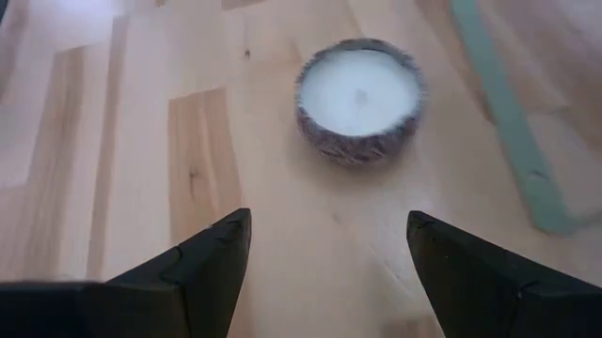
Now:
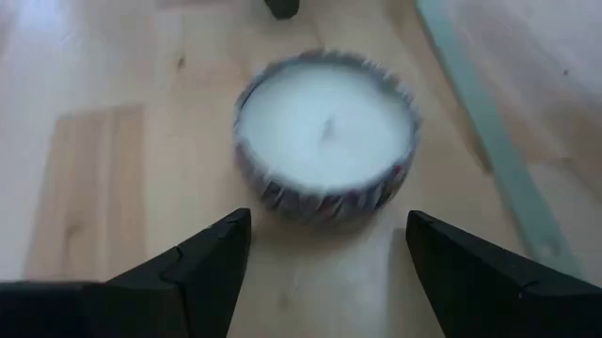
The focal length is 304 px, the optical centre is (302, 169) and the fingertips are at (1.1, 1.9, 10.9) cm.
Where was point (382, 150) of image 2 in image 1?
[398, 107]
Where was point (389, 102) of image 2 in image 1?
[405, 74]
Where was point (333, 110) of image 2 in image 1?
[364, 82]
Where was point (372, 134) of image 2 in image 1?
[392, 97]
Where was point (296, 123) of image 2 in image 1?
[340, 92]
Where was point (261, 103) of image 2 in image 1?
[315, 80]
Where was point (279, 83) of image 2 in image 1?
[325, 66]
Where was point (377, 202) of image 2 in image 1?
[397, 145]
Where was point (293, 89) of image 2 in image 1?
[335, 70]
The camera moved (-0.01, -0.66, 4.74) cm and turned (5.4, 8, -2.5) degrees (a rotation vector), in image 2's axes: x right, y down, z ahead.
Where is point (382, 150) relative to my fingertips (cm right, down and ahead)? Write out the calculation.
Match in image 1: (398, 107)
Lens distortion: small
Corrected for the turn = (398, 107) rotated by (-5.4, -8, 2.5) degrees = (354, 141)
Disparity in x = 354 - 382 = -28 px
Pixels from centre = 354 - 302 = 52 px
Depth = (focal length * move right - pixels from centre * move ahead) / disparity = (304 * (-0.01) - 52 * 4.74) / (-28) = (-3.04 - 246.48) / (-28) = -249.52 / (-28) = 8.9 cm
Right of the camera = (x - centre x) * depth / focal length = (382 - 302) * 8.9 / 304 = 2.3 cm
Down from the camera = (y - centre y) * depth / focal length = (150 - 169) * 8.9 / 304 = -0.6 cm
From the fingertips = (right, down, depth) - fingertips = (2.3, -0.6, 8.9) - (1.1, 1.9, 10.9) = (1.2, -2.5, -2.0) cm
Would closing now pinch that exact spot? no
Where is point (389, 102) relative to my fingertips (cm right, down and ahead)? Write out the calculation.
Match in image 1: (405, 74)
Lens distortion: small
Corrected for the turn = (405, 74) rotated by (-5.4, -8, 2.5) degrees = (361, 111)
Disparity in x = 361 - 389 = -28 px
Pixels from centre = 361 - 302 = 59 px
Depth = (focal length * move right - pixels from centre * move ahead) / disparity = (304 * (-0.01) - 59 * 4.74) / (-28) = (-3.04 - 279.66) / (-28) = -282.7 / (-28) = 10.1 cm
Right of the camera = (x - centre x) * depth / focal length = (389 - 302) * 10.1 / 304 = 2.9 cm
Down from the camera = (y - centre y) * depth / focal length = (102 - 169) * 10.1 / 304 = -2.2 cm
From the fingertips = (right, down, depth) - fingertips = (2.9, -2.2, 10.1) - (1.1, 1.9, 10.9) = (1.8, -4.1, -0.8) cm
Would closing now pinch that exact spot? no
